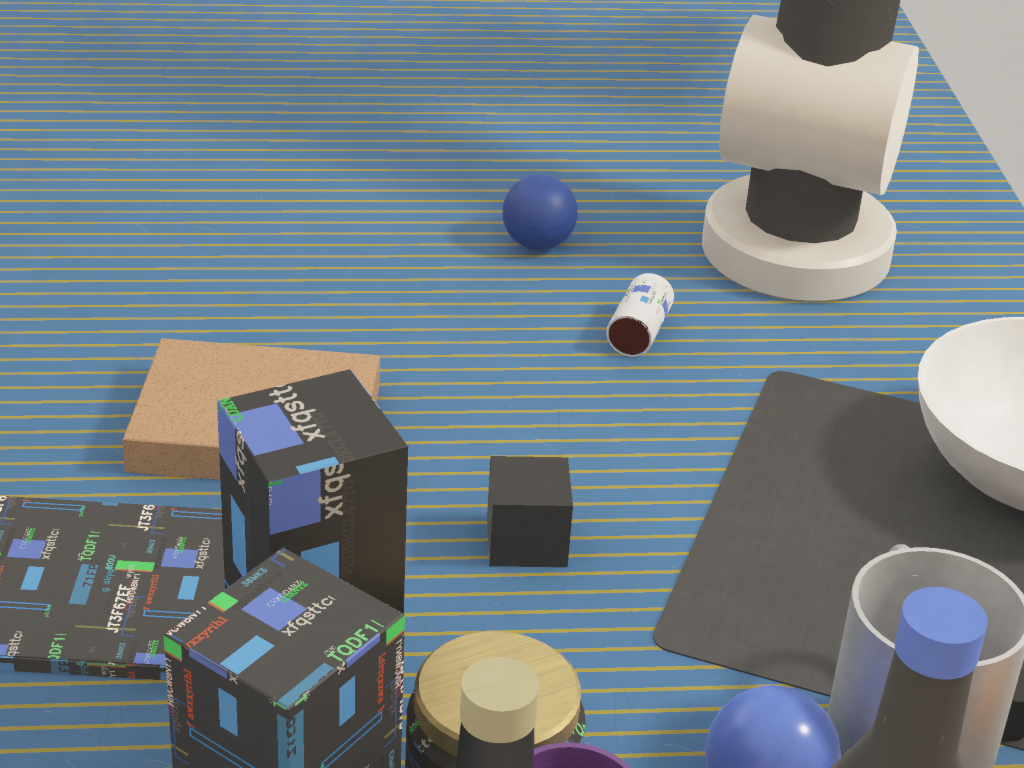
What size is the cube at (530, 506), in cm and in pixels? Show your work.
Actual size: about 6.5 cm
Opposite edges: (530, 457), (530, 566)
Size in pixels = 566 - 457 = 109 px
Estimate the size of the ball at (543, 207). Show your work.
Actual size: about 5.6 cm
Opposite edges: (513, 238), (566, 185)
Size in pixels = sqrt((566 - 513)^2 + (238 - 185)^2) = 75 px
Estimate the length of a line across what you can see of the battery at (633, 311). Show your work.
Actual size: about 3.2 cm
Opposite edges: (619, 304), (660, 325)
Size in pixels = sqrt((660 - 619)^2 + (325 - 304)^2) = 46 px
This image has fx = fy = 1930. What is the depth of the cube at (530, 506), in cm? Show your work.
Distance = focal length * actual size / size in pixels = 1930 * 6.5 / 109 = 115.1 cm
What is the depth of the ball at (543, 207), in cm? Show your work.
Distance = focal length * actual size / size in pixels = 1930 * 5.6 / 75 = 144.1 cm
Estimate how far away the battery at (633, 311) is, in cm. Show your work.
Distance = focal length * actual size / size in pixels = 1930 * 3.2 / 46 = 134.3 cm
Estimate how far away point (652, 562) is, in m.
1.167
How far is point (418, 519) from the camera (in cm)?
118.9
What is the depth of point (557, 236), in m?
1.434
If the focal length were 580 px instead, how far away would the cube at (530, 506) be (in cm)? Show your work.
Distance = focal length * actual size / size in pixels = 580 * 6.5 / 109 = 34.6 cm
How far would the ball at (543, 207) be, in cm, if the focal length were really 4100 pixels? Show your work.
Distance = focal length * actual size / size in pixels = 4100 * 5.6 / 75 = 306.1 cm
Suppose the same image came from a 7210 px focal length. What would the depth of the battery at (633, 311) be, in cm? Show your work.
Distance = focal length * actual size / size in pixels = 7210 * 3.2 / 46 = 501.6 cm
